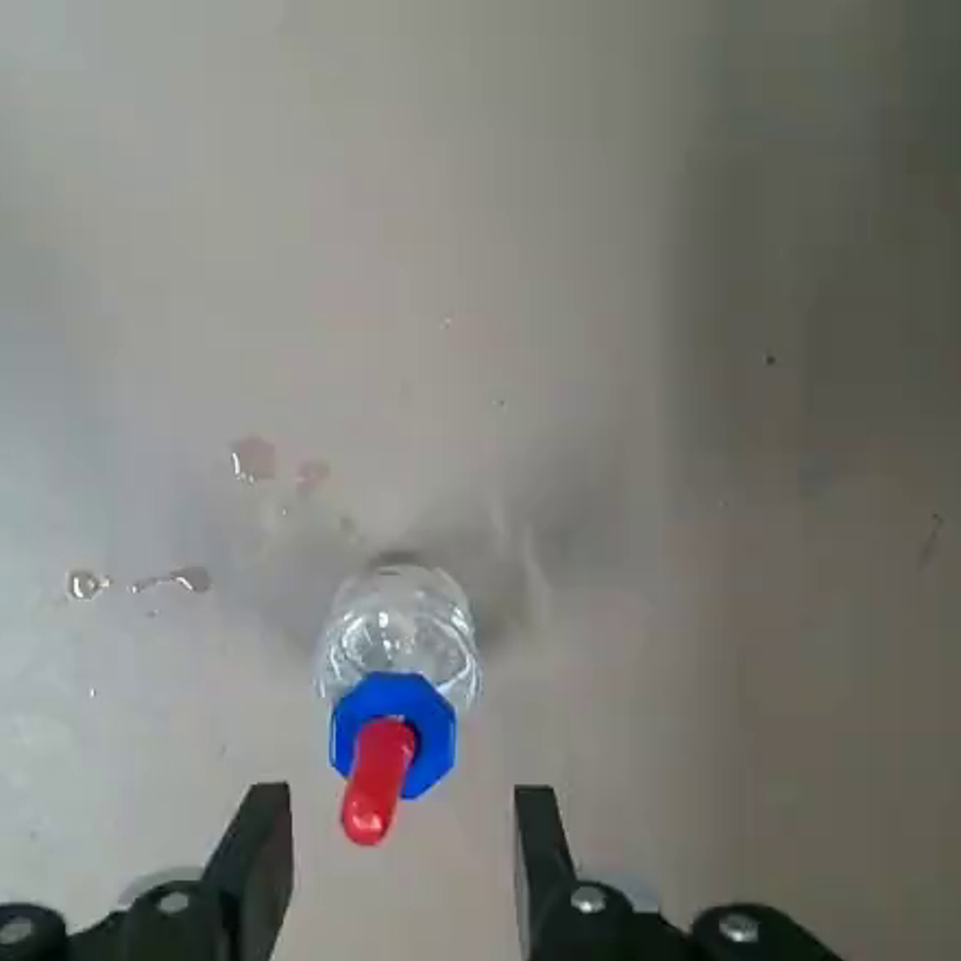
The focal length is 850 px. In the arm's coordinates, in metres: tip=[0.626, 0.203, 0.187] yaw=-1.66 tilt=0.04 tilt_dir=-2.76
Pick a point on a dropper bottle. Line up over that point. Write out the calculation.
Dropper bottle: pixel (402, 654)
Where the gripper would land: (416, 680)
Offset right in the image ≈ -0.005 m
Offset up in the image ≈ 0.001 m
Image right, in the arm's axes = (cos(yaw), sin(yaw)) = (cos(-1.66), sin(-1.66)) = (-0.089, -0.996)
Image up, in the arm's axes = (-sin(yaw), cos(yaw)) = (0.996, -0.089)
Move = offset right × image right + offset up × image up = -0.005 × (-0.089, -0.996) + 0.001 × (0.996, -0.089) = (0.001, 0.005) m
New position = tip + move = (0.626, 0.203) + (0.001, 0.005) = (0.627, 0.208) m
Distance to move = √(0.001² + 0.005²) = 0.005 m
Lined up before moving (within 0.02 m)? 0.005 < 0.02, so yes
